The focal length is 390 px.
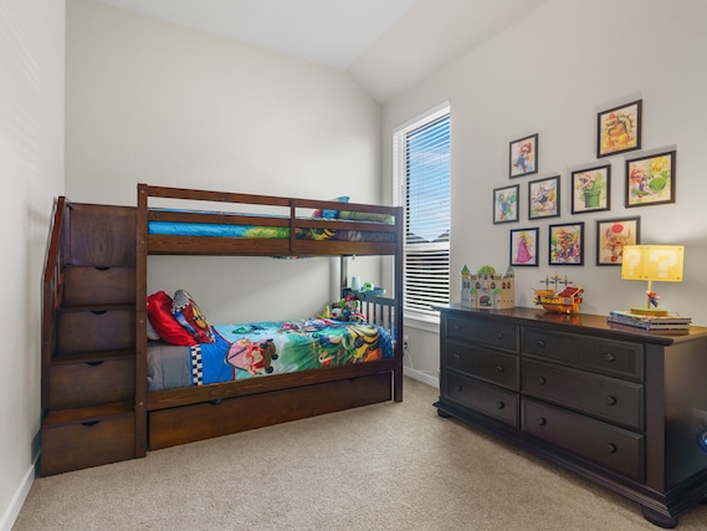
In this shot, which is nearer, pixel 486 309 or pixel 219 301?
pixel 486 309

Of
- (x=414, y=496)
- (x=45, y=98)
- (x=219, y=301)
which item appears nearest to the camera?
(x=414, y=496)

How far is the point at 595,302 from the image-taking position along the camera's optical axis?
2519 mm

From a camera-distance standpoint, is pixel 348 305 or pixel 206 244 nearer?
pixel 206 244

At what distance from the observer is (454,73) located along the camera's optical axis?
3.60 meters

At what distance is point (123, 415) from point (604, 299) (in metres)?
3.01

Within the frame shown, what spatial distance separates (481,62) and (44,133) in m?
3.32

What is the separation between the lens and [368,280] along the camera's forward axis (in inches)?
178

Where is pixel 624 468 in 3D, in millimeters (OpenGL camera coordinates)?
(1302, -975, -1909)

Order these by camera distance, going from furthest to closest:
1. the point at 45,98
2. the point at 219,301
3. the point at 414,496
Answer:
the point at 219,301, the point at 45,98, the point at 414,496

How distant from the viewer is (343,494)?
196 centimetres

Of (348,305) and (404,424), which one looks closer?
(404,424)

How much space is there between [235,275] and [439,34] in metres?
2.87

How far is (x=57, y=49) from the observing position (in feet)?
9.14

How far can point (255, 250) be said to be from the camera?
8.85 ft

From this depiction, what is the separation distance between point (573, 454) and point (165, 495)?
215 cm

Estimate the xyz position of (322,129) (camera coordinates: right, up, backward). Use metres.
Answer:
(-0.35, 1.49, -4.25)

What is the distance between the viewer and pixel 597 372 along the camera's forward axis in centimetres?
204

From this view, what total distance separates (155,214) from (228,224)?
1.44 feet

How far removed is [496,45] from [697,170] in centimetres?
183

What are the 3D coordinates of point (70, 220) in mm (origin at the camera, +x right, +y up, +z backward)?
(-2119, 335, -2829)

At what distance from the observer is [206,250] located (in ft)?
8.29

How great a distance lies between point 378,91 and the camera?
4425 millimetres
